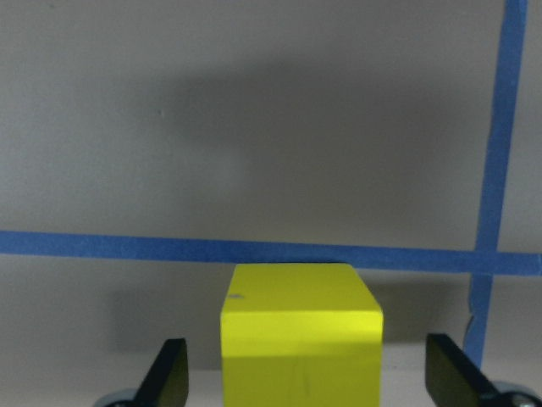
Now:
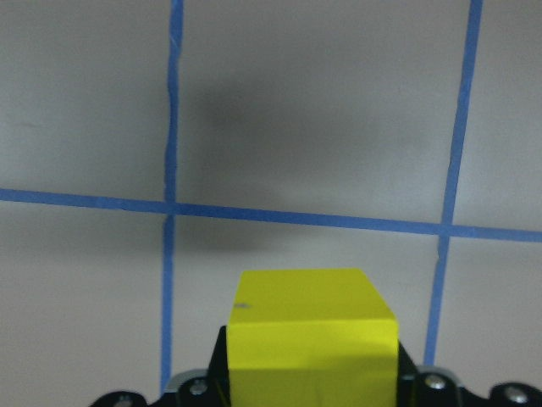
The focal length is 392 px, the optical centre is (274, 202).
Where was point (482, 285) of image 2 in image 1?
out of view
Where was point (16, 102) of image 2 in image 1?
out of view
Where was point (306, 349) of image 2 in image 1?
moved
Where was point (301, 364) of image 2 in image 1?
moved
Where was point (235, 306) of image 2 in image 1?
moved
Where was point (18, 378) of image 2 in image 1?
out of view
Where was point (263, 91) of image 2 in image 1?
out of view
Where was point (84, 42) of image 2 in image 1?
out of view
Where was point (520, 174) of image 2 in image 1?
out of view
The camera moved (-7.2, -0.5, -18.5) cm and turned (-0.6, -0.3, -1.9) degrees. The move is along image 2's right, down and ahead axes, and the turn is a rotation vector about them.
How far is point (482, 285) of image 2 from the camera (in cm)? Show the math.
Same point in image 1: out of view, so can't triangulate
Estimated depth ≈ 33.8 cm
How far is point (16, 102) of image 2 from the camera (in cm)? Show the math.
Same point in image 1: out of view, so can't triangulate
Estimated depth ≈ 30.9 cm
